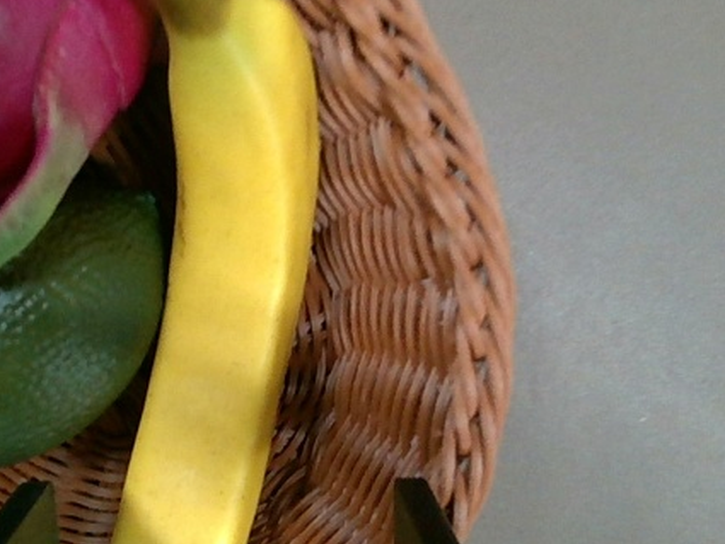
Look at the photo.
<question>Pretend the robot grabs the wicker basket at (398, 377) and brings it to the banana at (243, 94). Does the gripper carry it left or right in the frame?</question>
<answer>left</answer>
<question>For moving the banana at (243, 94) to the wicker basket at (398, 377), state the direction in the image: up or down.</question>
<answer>down</answer>
